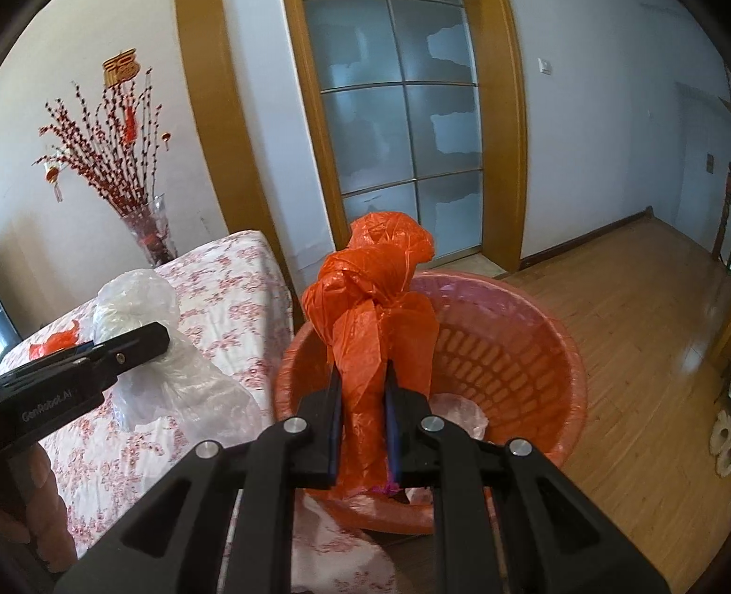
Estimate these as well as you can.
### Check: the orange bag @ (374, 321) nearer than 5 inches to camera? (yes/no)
yes

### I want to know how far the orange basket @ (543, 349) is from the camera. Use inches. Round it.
Looks like 10 inches.

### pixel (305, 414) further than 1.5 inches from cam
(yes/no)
yes

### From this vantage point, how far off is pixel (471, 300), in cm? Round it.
I'd estimate 33 centimetres.

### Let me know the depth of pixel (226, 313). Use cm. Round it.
Approximately 33 centimetres.

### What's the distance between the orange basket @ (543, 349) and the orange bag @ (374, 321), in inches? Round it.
Straight line: 9 inches.

